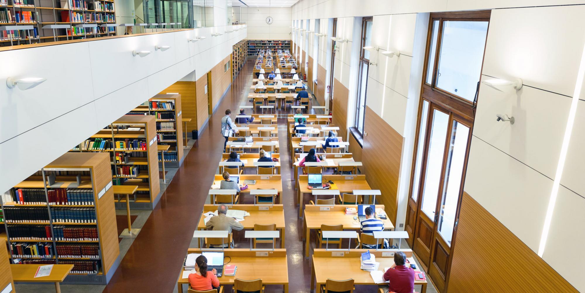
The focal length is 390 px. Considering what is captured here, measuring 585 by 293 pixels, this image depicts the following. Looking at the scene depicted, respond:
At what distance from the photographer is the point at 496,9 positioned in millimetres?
4359

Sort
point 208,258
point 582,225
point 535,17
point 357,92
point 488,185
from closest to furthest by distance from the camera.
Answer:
1. point 582,225
2. point 535,17
3. point 488,185
4. point 208,258
5. point 357,92

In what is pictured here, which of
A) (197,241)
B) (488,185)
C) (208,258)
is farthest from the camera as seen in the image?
(197,241)

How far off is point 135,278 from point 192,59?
757 cm

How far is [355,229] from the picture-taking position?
690 centimetres

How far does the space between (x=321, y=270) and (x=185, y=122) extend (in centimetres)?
876

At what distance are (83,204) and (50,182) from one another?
581mm

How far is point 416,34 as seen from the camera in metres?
6.63

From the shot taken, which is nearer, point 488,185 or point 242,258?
point 488,185

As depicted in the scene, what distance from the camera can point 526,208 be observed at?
3729mm

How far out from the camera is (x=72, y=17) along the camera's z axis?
11633mm

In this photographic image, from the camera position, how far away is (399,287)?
197 inches

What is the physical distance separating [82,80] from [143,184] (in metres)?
4.15

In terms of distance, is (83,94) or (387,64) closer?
(83,94)

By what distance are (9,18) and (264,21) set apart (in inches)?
1329

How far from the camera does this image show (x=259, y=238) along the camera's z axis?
7.32m

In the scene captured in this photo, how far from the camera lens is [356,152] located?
11.0 m

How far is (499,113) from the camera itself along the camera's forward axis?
4207mm

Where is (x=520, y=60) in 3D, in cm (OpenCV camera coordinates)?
(229, -87, 388)

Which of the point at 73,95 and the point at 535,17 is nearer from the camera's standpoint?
the point at 535,17

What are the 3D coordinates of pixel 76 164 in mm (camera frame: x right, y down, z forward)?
(-3206, 271, 5715)

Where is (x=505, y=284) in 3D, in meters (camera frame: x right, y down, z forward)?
(2.25, 1.46, 4.08)

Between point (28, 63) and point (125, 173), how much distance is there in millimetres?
4790
